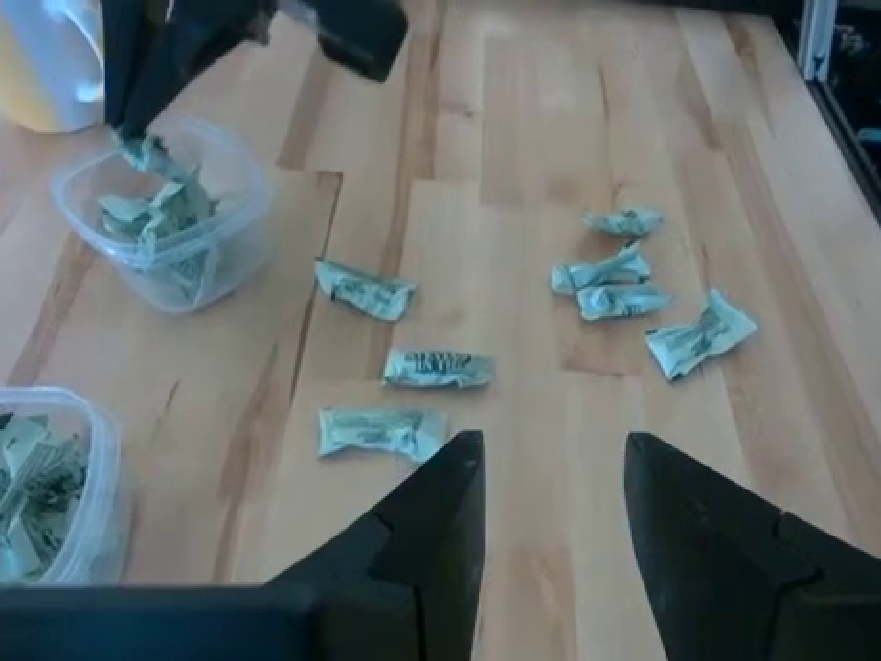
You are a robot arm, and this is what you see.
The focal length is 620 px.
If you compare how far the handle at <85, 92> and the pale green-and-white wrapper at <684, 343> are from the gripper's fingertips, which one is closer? pale green-and-white wrapper
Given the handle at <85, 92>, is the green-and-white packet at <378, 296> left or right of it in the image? right
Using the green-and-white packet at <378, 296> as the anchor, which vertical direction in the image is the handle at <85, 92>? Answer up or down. up
